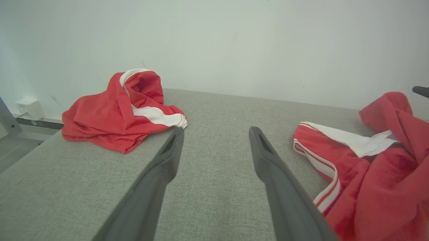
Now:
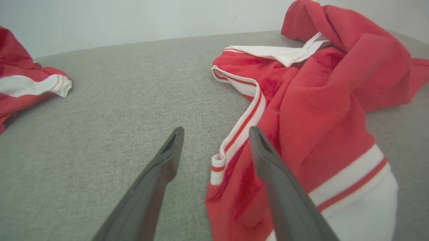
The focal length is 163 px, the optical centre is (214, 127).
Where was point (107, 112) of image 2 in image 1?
[212, 153]
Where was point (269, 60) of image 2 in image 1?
[342, 145]
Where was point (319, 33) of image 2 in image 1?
[390, 132]
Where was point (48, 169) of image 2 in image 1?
[173, 185]
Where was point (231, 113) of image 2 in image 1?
[306, 184]
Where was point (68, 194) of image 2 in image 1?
[187, 208]
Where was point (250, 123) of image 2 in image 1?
[327, 199]
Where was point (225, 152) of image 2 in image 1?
hidden
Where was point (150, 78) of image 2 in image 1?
[241, 133]
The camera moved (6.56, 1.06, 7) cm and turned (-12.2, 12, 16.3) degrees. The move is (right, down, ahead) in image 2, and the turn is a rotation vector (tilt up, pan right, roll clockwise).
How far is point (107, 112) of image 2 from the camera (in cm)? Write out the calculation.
In image 1: (212, 153)
Lens distortion: small
With the camera's turn undone = (212, 153) rotated by (12.2, -12, -16.3) degrees = (180, 123)
Shift in x = 180 − 107 = 73 px
Pixels from centre = 180 − 214 = -34 px
Depth = (focal length × move right − pixels from centre × move ahead) / shift = (163 × 6.56 − (-34) × 7) / 73 = (1069.28 − (-238)) / 73 = 1307.28 / 73 = 17.9 cm
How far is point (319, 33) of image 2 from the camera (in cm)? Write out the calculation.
In image 1: (390, 132)
Lens distortion: too large to triangulate
Depth by eye ≈ 23.0 cm
